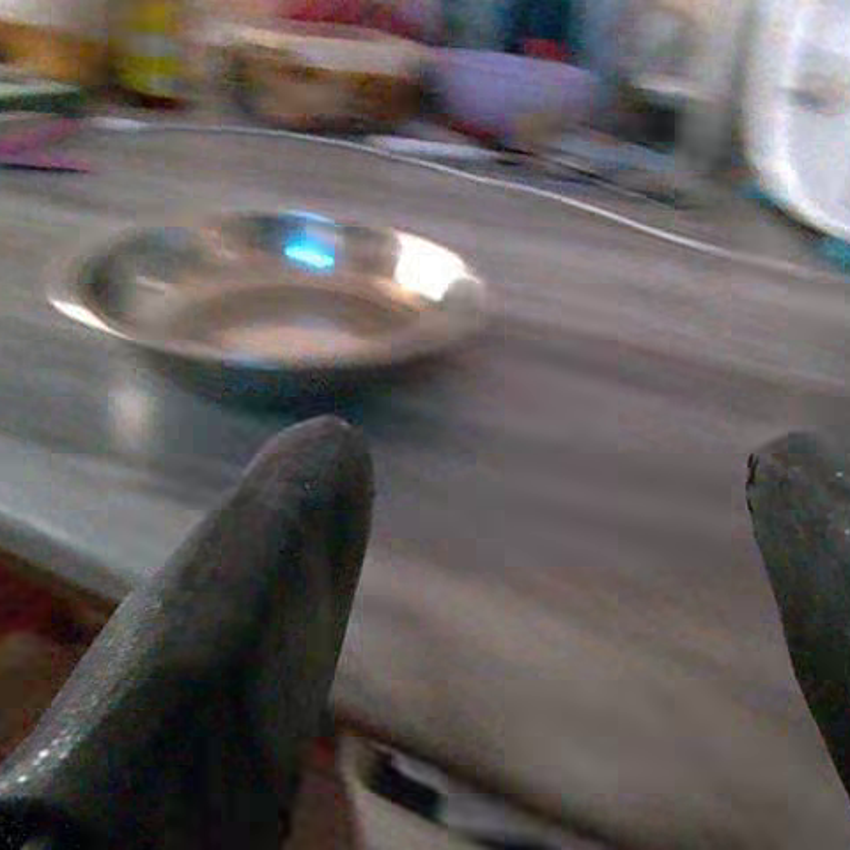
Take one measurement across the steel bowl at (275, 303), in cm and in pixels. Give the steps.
Actual span ≈ 13.7 cm
Edge pixels: (54, 303), (484, 303)
Span in the image = 484 - 54 = 430 px
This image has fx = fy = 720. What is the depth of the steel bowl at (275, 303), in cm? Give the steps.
Distance from the camera = focal length × actual span / span in the image = 720 × 13.7 / 430 = 22.9 cm
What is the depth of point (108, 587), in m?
0.138
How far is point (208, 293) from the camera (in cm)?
24.0
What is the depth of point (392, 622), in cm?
13.5
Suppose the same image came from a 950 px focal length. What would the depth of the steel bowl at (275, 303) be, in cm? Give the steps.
Distance from the camera = focal length × actual span / span in the image = 950 × 13.7 / 430 = 30.3 cm
